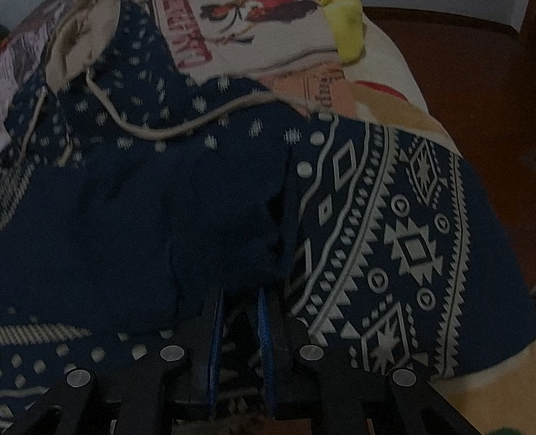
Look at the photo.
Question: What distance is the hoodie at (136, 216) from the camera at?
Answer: 6.2 in

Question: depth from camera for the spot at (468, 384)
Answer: 4.5 in

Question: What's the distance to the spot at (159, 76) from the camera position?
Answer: 9.2 in

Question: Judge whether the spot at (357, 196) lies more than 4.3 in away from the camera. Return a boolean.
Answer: true

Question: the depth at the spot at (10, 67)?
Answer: 16.7 in

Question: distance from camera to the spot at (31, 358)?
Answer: 4.9 in

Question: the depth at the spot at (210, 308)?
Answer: 3.9 in

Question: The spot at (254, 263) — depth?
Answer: 4.7 in

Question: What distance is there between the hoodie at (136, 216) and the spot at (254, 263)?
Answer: 3.0 in

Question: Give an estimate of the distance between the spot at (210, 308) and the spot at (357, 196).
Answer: 3.8 in

